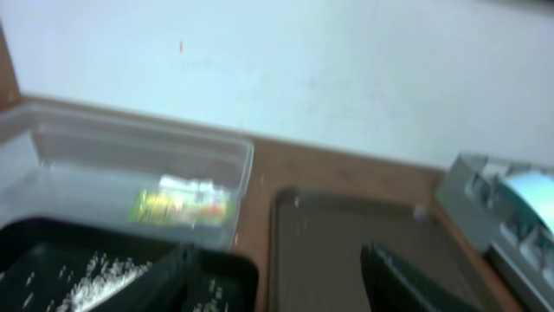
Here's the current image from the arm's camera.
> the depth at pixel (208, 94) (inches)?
Approximately 23.9 in.
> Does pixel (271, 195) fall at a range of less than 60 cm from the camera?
yes
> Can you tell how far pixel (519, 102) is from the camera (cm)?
The depth is 60.4 cm.
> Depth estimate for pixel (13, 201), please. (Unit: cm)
35.5 cm, roughly.
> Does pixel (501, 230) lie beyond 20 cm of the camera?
yes
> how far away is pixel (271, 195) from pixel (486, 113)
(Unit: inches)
About 20.4 in.
